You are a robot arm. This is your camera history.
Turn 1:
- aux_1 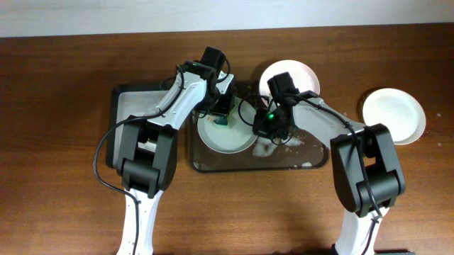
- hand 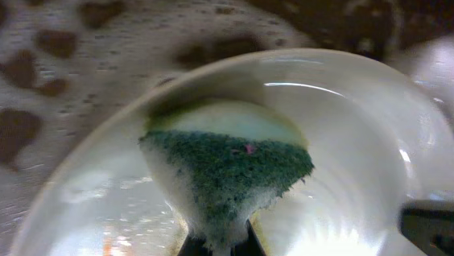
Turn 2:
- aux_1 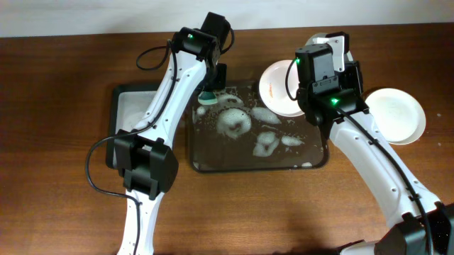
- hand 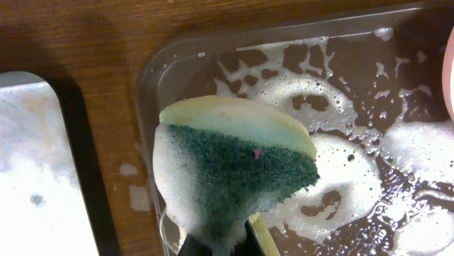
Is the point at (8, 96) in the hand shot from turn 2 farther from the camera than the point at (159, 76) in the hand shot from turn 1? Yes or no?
yes
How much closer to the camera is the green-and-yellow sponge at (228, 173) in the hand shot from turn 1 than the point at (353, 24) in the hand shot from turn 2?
11.9 cm
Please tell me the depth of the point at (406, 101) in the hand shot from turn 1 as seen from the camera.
about 12.3 cm
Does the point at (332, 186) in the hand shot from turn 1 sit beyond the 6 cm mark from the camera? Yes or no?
yes
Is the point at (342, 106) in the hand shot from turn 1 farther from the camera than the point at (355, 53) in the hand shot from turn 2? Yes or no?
no
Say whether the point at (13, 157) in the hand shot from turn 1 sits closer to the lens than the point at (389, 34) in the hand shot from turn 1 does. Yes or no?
yes
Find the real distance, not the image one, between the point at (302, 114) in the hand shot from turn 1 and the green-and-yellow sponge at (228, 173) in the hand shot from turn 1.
about 4.5 cm
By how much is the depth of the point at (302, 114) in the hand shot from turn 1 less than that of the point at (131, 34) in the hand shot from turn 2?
10.3 cm
